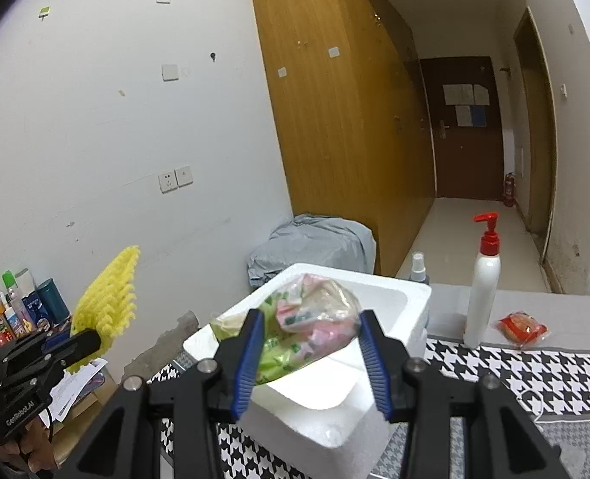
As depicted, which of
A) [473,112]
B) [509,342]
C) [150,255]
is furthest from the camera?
[473,112]

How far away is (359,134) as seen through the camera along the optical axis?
129.0 cm

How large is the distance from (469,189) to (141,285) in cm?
388.7

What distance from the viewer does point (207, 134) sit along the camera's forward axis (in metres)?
1.194

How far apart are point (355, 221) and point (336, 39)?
3.539 ft

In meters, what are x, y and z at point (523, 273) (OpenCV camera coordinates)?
(1.722, 0.246, 1.410)

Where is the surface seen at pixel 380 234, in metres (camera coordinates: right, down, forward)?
(0.518, -0.034, 1.525)

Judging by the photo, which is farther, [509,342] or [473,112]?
[473,112]

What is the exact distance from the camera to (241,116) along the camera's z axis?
4.412ft

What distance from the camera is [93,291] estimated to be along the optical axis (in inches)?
5.29

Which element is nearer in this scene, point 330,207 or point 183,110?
point 183,110

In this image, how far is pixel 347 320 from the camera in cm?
10.6

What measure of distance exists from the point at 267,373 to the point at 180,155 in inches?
47.50

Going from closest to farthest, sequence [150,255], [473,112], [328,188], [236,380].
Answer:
[236,380] → [150,255] → [328,188] → [473,112]

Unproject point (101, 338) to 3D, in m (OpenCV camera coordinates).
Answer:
(-0.147, 0.072, 0.146)

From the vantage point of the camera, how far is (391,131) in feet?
5.375

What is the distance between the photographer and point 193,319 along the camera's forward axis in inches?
47.43

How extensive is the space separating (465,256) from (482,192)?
1832 millimetres

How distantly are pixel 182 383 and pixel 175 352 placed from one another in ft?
4.230

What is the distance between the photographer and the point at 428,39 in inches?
97.48

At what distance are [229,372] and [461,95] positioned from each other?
3.926 m

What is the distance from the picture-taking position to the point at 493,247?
0.259 metres

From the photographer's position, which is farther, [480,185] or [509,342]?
[480,185]
